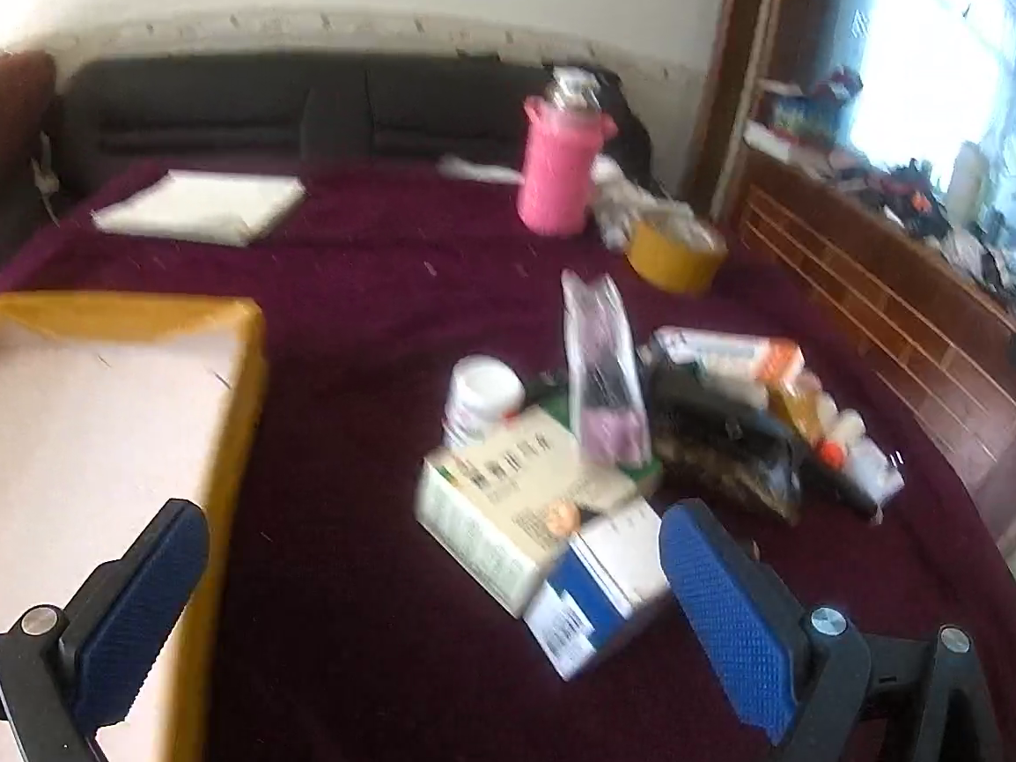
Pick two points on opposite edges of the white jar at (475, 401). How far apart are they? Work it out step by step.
True size ≈ 3.4 cm
Endpoints: (446, 398), (521, 407)
Size in the image = √((521 − 446)² + (407 − 398)²) = 76 px
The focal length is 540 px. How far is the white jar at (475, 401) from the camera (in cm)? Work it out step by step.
Distance from the camera = focal length × true size / size in the image = 540 × 3.4 / 76 = 24.2 cm
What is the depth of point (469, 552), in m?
0.198
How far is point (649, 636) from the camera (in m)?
0.189
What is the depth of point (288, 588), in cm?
19.4
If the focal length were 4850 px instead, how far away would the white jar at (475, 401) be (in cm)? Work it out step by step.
Distance from the camera = focal length × true size / size in the image = 4850 × 3.4 / 76 = 217.0 cm
